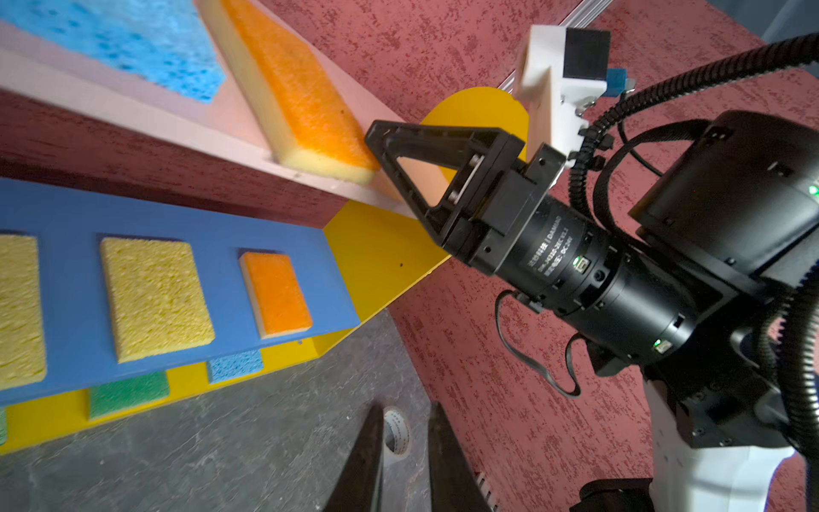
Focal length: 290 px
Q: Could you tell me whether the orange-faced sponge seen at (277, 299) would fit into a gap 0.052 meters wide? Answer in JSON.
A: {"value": false}
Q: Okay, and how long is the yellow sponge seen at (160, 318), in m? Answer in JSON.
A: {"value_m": 0.121}
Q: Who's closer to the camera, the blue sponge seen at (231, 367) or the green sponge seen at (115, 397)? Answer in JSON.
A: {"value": "green sponge"}
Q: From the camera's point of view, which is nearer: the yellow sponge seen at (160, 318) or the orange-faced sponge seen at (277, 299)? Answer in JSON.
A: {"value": "yellow sponge"}
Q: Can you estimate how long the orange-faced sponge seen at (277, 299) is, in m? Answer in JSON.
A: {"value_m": 0.116}
